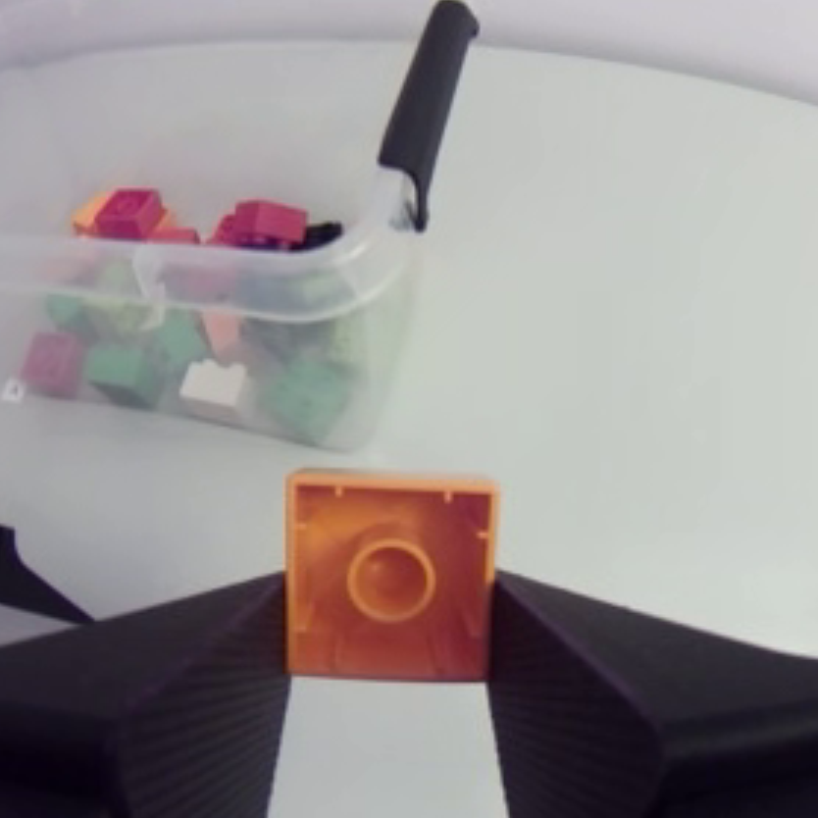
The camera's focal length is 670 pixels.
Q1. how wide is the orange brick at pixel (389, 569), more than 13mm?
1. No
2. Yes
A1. 2.

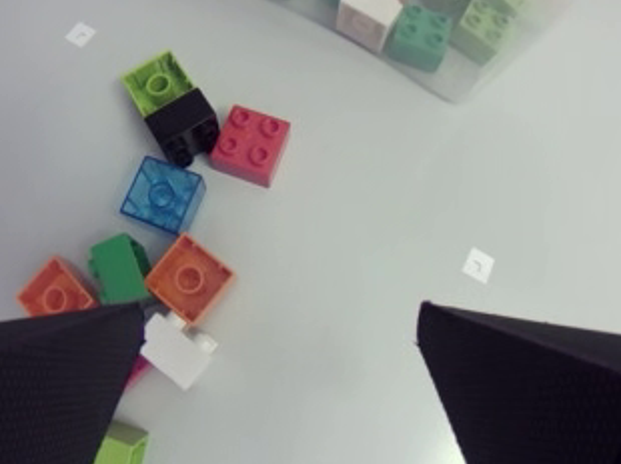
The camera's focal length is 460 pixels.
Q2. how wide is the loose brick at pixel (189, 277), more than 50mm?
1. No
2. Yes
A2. 1.

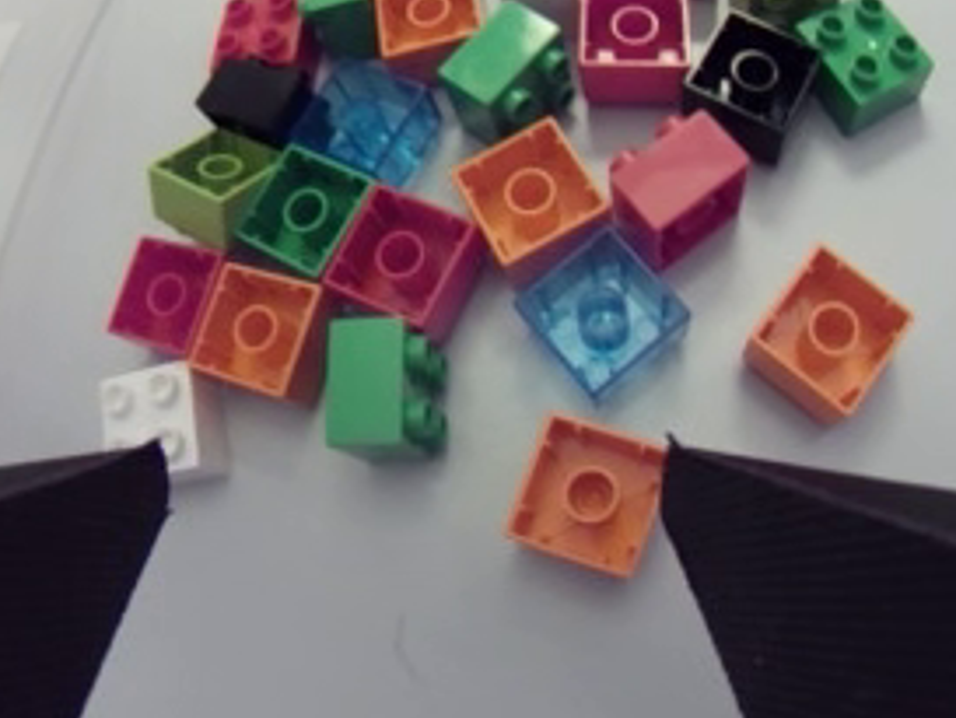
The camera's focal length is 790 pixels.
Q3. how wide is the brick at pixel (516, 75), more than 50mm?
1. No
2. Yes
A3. 1.

